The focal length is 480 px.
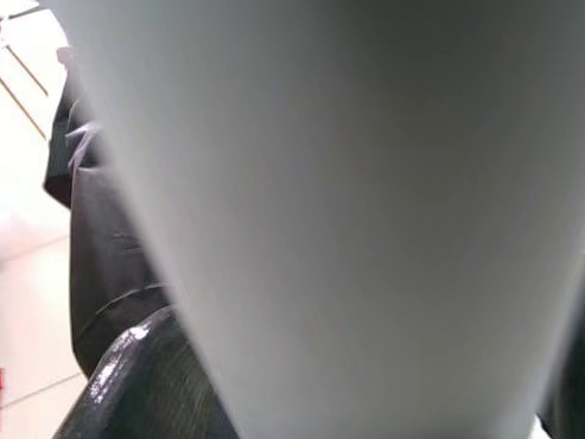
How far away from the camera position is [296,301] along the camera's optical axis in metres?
0.06

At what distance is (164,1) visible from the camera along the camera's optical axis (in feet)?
0.14

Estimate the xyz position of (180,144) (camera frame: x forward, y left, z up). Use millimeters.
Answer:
(50, 12, 8)

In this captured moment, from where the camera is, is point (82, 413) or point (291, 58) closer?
point (291, 58)

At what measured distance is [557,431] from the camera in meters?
0.07

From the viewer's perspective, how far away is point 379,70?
4.0 centimetres

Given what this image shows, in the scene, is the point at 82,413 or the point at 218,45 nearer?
the point at 218,45

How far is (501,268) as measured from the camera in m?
0.06

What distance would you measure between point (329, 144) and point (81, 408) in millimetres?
50

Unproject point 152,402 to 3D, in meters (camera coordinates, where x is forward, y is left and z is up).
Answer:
(0.067, 0.020, -0.026)

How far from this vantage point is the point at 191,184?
53 millimetres

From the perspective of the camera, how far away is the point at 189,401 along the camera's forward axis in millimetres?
73

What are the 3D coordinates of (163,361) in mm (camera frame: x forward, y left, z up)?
(71, 19, -21)

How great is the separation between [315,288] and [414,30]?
0.03m

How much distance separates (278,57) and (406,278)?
0.088 feet

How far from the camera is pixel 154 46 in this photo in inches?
1.76

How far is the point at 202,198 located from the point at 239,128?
0.01 meters

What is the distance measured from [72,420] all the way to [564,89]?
70 mm

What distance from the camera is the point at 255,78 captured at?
0.04m
